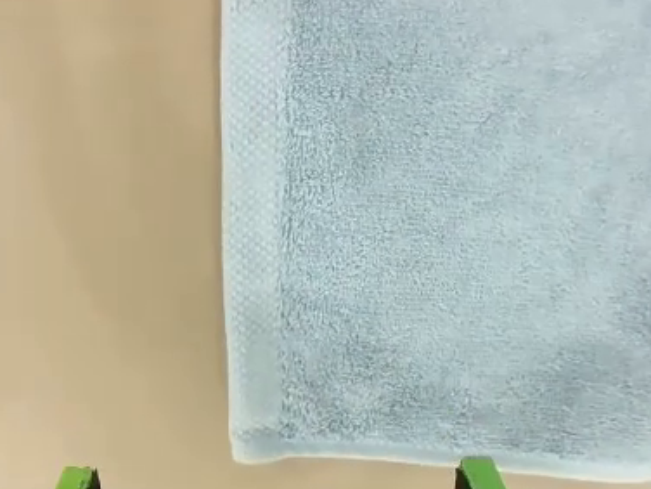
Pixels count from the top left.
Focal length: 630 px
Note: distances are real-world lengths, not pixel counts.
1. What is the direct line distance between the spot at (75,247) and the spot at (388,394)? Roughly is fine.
121 mm
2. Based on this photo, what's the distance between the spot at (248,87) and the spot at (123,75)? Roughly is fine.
42 mm
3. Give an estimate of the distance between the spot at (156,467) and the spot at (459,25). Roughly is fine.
192 mm
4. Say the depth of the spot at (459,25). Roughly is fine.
188 mm
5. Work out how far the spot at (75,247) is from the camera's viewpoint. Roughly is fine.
207 mm
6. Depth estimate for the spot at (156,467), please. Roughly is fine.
225 mm
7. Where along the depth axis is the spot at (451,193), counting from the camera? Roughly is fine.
199 mm
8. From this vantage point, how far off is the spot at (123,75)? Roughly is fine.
195 mm
